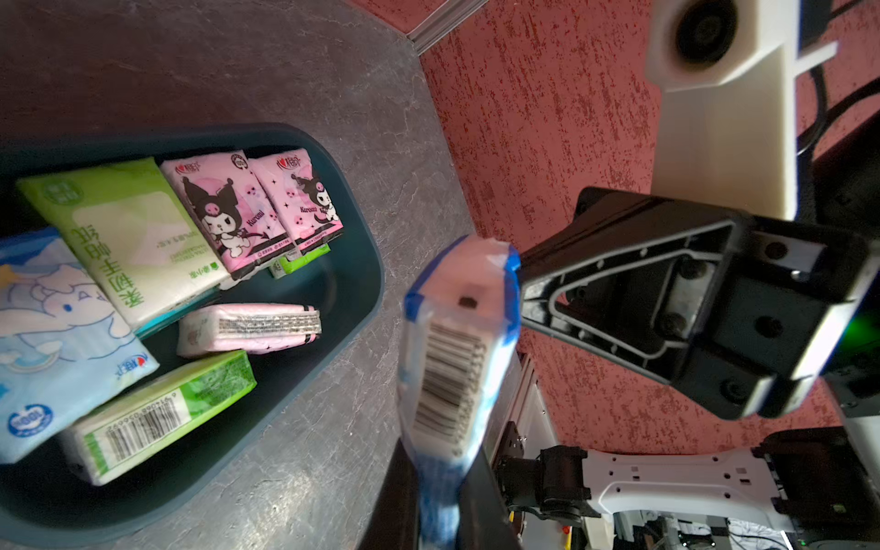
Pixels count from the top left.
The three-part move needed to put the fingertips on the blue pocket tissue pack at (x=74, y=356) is 15.3 cm left, 0.0 cm up and 3.9 cm forward.
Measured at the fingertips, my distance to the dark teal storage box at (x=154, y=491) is 15.2 cm.
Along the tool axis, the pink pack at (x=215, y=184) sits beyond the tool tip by 13.5 cm.
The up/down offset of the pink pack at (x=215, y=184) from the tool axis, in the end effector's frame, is 4.7 cm up.
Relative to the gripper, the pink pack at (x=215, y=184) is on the left.
